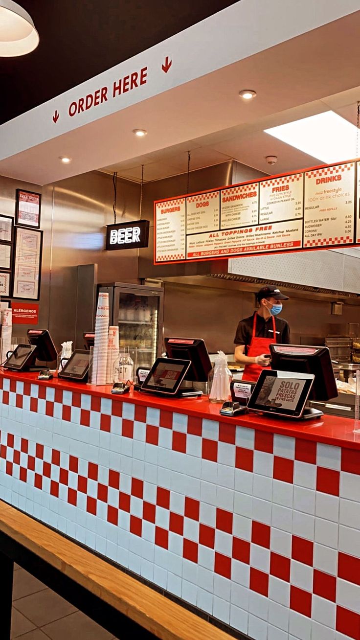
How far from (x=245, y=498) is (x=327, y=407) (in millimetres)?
1877

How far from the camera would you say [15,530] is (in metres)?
2.19

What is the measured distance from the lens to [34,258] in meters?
5.19

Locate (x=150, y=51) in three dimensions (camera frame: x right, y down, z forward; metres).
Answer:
(-0.17, -1.56, 3.03)

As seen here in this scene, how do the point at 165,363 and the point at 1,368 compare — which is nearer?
the point at 165,363

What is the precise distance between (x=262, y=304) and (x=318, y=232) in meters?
0.82

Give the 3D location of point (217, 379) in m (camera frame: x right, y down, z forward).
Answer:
(0.16, 0.26, 2.25)

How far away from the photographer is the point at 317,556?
162 centimetres

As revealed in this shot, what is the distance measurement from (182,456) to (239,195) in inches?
102

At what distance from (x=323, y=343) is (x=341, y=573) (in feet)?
20.7

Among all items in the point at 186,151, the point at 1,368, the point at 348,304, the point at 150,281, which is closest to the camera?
the point at 1,368

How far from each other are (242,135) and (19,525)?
3391 mm

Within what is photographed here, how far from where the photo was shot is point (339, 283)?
6445 millimetres

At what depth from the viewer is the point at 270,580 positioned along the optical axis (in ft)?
5.69

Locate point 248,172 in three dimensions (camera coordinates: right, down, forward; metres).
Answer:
(0.68, -1.46, 5.15)

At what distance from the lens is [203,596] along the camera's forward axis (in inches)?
77.0

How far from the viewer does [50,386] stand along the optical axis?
282cm

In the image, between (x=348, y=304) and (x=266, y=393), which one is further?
(x=348, y=304)

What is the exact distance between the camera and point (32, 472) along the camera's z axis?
9.53 ft

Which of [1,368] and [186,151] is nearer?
[1,368]

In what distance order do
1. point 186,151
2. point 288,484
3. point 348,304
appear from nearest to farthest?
point 288,484
point 186,151
point 348,304

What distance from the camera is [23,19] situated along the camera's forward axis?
2.41 meters

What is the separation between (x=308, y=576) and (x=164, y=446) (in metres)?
0.76
